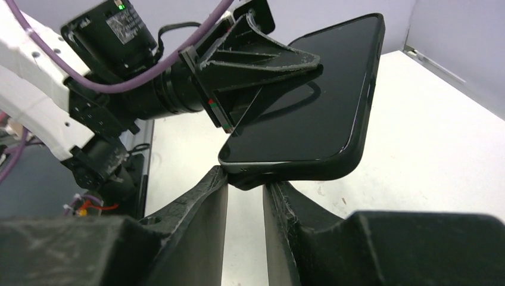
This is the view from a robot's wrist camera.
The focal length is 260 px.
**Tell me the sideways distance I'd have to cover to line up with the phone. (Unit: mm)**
Right by 24 millimetres

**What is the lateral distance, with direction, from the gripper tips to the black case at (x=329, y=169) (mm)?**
Right by 35 millimetres

